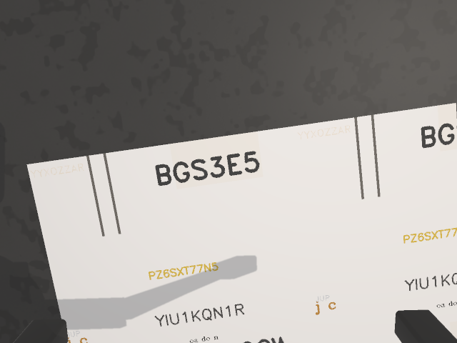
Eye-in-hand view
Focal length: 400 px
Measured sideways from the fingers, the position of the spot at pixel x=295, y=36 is 31 mm to the right.
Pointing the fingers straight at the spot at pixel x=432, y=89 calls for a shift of 98 mm to the right and 72 mm up.
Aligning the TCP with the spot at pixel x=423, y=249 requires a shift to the right.
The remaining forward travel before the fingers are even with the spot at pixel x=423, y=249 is 83 mm.
